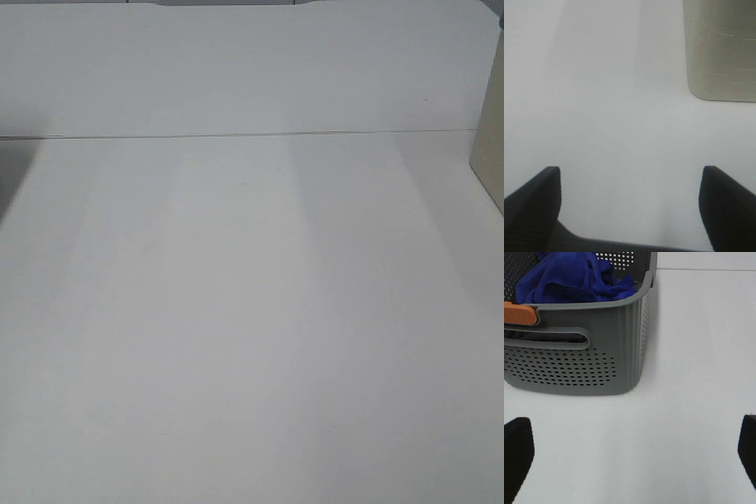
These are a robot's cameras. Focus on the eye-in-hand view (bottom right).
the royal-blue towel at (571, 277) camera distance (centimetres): 48.1
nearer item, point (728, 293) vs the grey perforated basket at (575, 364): grey perforated basket at (575, 364)
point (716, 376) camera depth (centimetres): 45.1
